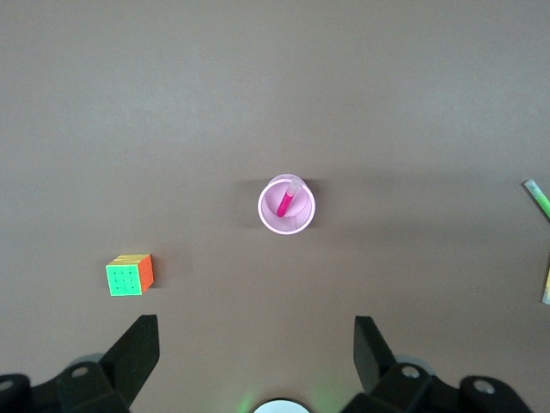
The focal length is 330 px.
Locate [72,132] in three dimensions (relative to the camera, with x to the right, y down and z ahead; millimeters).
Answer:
(-376, -143, 607)

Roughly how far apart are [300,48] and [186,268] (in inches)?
18.07

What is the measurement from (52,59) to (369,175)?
598 millimetres

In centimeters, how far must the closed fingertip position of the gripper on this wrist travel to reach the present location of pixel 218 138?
48.8

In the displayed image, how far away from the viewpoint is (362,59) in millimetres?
567

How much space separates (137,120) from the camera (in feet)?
1.968

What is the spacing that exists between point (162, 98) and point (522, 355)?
2.854ft

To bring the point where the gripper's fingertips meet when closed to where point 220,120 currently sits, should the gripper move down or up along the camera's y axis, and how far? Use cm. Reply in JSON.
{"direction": "up", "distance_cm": 22.3}

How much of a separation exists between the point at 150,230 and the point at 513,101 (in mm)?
699

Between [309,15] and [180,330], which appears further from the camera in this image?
[180,330]

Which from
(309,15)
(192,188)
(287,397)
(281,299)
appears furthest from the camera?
(287,397)

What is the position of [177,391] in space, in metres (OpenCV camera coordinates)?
(-0.219, 0.398, 0.724)

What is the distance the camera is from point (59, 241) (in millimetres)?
653

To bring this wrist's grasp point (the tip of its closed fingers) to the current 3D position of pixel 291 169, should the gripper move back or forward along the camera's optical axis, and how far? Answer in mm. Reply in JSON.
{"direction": "forward", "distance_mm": 447}

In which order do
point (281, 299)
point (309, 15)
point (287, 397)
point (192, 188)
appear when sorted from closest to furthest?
point (309, 15) < point (192, 188) < point (281, 299) < point (287, 397)

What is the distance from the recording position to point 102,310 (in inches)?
26.91

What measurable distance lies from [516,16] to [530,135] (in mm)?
198

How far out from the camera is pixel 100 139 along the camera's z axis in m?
0.609

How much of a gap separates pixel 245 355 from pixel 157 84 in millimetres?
559

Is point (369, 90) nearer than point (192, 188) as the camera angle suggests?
Yes

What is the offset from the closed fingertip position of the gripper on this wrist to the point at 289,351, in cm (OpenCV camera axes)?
(3.5, 23.2, 52.9)

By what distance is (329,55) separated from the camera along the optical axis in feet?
1.860

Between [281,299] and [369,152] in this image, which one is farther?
[281,299]

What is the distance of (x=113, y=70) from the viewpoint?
0.582m

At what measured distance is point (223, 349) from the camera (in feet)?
2.287

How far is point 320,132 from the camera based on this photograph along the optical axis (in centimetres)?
59.5

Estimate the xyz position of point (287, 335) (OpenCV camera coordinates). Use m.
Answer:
(0.021, 0.259, 0.685)
